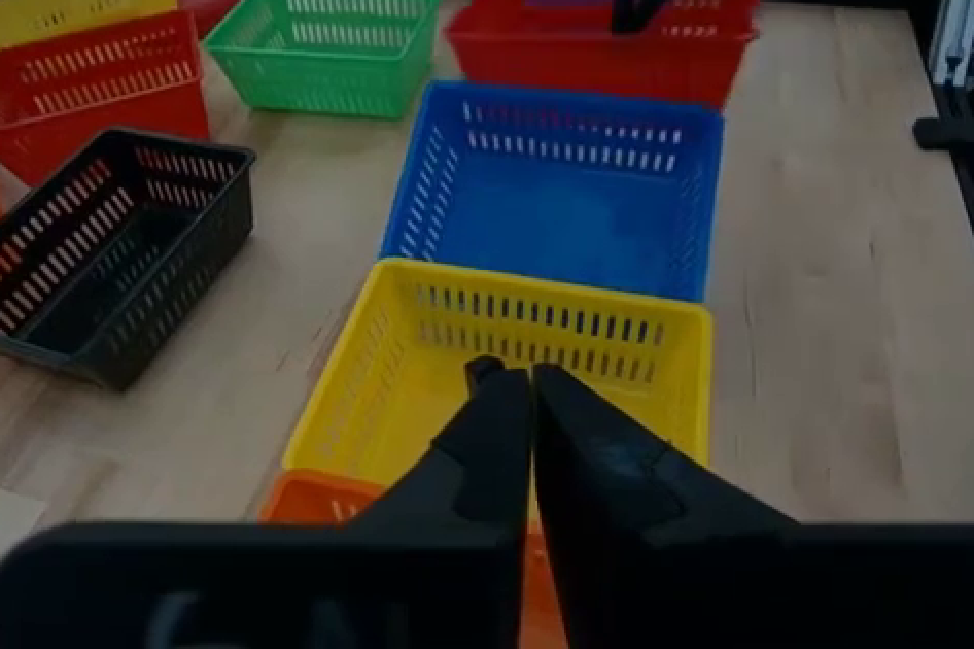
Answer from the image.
The black basket near <75, 287> is out of line with the gripper, and to fix that it must be moved in the image to the right.
between the blue basket near <557, 186> and the green basket near <328, 60>, the one closer to the fingertips is the blue basket.
the on-screen vertical direction for getting the green basket near <328, 60> to the black basket near <75, 287> is down
